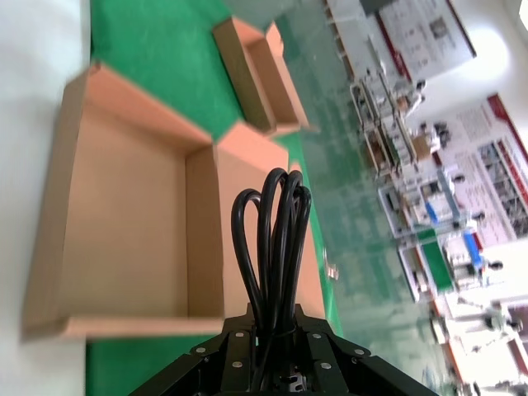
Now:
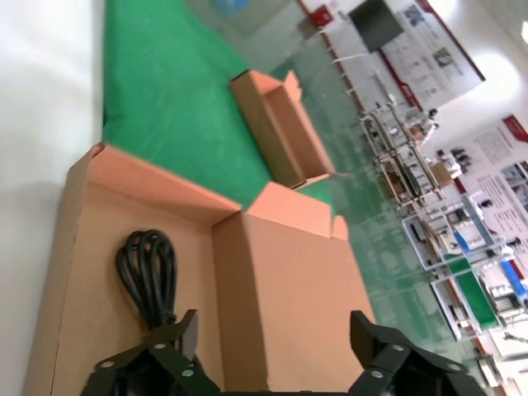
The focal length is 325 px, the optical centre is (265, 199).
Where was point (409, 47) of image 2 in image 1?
[407, 14]
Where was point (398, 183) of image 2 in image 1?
[379, 153]
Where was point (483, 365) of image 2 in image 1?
[436, 324]
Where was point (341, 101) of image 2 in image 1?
[332, 64]
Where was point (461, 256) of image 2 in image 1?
[429, 227]
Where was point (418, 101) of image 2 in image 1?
[409, 71]
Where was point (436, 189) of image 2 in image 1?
[414, 161]
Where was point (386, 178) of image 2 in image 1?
[368, 147]
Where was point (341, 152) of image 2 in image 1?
[326, 116]
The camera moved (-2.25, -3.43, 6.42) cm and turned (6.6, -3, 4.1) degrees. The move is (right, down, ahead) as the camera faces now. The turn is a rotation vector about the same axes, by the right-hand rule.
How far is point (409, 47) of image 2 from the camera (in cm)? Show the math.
In image 1: (407, 14)
Lens distortion: small
Corrected for the turn = (407, 14) rotated by (-6.6, 3, -4.1) degrees = (407, 48)
Disparity in x = 407 - 409 = -2 px, too small to triangulate
Estimated depth: about 588.8 cm
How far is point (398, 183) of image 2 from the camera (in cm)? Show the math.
In image 1: (379, 153)
Lens distortion: small
Corrected for the turn = (379, 153) rotated by (-6.6, 3, -4.1) degrees = (395, 182)
Disparity in x = 395 - 398 = -3 px, too small to triangulate
Estimated depth: about 520.2 cm
